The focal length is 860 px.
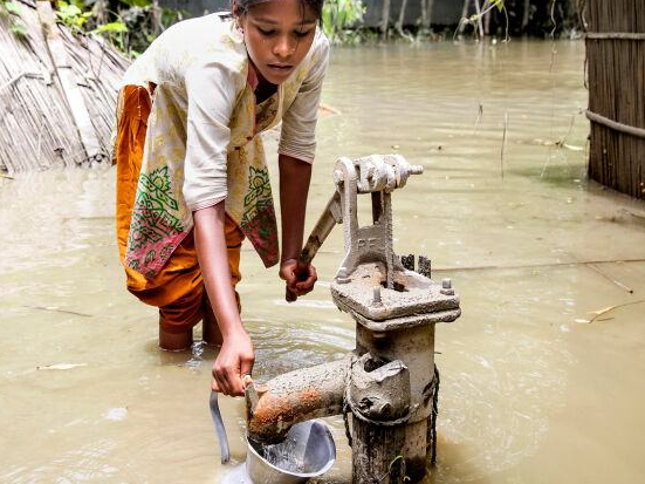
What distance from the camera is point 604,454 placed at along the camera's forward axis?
222cm

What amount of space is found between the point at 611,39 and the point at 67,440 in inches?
140

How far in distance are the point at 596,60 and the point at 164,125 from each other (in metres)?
3.10

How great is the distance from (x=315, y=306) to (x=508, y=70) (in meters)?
7.57

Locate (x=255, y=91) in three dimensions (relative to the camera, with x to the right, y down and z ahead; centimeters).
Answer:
(-18, -39, 224)

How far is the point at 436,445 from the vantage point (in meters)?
2.10

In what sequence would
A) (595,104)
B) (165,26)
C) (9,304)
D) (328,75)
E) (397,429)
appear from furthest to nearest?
(165,26) → (328,75) → (595,104) → (9,304) → (397,429)

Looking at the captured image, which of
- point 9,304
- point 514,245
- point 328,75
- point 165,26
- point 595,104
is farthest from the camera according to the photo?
point 165,26

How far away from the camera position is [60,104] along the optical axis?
5.56 meters

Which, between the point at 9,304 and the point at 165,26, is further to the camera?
the point at 165,26

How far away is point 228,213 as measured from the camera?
2585 mm

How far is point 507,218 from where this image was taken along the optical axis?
425 centimetres

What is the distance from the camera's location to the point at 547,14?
53.2 ft

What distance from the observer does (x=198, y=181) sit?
1971mm

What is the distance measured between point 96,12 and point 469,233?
241 inches

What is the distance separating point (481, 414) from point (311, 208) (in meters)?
2.22

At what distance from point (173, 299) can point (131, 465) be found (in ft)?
2.14

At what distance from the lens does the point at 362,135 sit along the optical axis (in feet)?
20.4

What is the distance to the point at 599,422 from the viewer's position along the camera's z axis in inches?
93.2

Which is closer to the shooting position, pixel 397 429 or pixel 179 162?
pixel 397 429

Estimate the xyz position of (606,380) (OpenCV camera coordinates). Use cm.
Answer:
(81, 40, 260)

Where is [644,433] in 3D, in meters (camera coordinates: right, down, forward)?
(0.81, 0.49, 2.31)

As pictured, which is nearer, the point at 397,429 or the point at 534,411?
the point at 397,429
